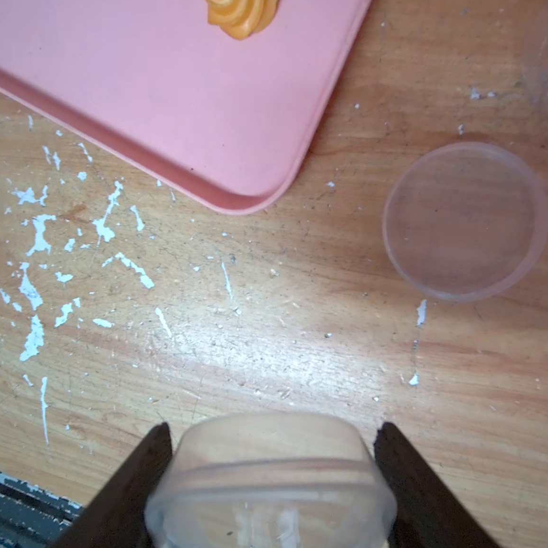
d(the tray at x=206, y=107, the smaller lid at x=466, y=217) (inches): 5.5
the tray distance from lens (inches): 6.8
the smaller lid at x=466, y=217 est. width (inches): 2.7
